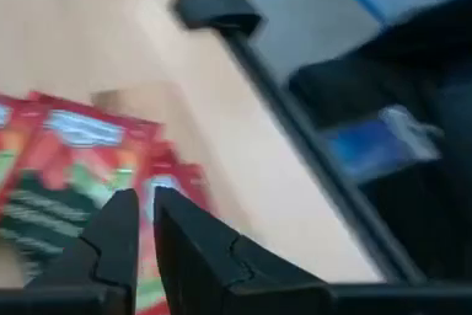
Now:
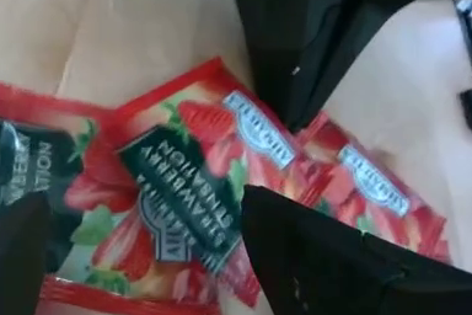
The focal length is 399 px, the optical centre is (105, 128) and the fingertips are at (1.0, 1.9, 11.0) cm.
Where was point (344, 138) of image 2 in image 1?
[53, 105]
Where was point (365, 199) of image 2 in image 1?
[75, 149]
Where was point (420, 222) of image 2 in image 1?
[142, 139]
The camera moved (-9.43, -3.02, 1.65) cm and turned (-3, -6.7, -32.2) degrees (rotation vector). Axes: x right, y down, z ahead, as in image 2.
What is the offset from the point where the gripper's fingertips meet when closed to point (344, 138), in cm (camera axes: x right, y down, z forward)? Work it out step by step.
In image 1: (53, 105)
Lens distortion: small
Corrected for the turn = (53, 105) rotated by (3, 6.7, 32.2) degrees = (123, 74)
Shift in x = 123 - 344 = -221 px
Pixels from centre = 123 - 105 = 18 px
Depth = (focal length * move right - pixels from centre * move ahead) / shift = (399 * (-9.43) - 18 * 1.65) / (-221) = (-3762.57 - 29.7) / (-221) = -3792.27 / (-221) = 17.2 cm
Right of the camera: about 10.5 cm
Down from the camera: about 0.4 cm
From the fingertips = (right, down, depth) - fingertips = (10.5, 0.4, 17.2) - (1.0, 1.9, 11.0) = (9.5, -1.5, 6.2) cm
Between the fingers? no
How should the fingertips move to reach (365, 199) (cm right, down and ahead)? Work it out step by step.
In image 1: (75, 149)
Lens distortion: small
Corrected for the turn = (75, 149) rotated by (3, 6.7, 32.2) degrees = (118, 123)
Shift in x = 118 - 365 = -247 px
Pixels from centre = 118 - 105 = 13 px
Depth = (focal length * move right - pixels from centre * move ahead) / shift = (399 * (-9.43) - 13 * 1.65) / (-247) = (-3762.57 - 21.45) / (-247) = -3784.02 / (-247) = 15.3 cm
Right of the camera: about 10.1 cm
Down from the camera: about 2.8 cm
From the fingertips = (right, down, depth) - fingertips = (10.1, 2.8, 15.3) - (1.0, 1.9, 11.0) = (9.1, 0.9, 4.3) cm
Between the fingers? no
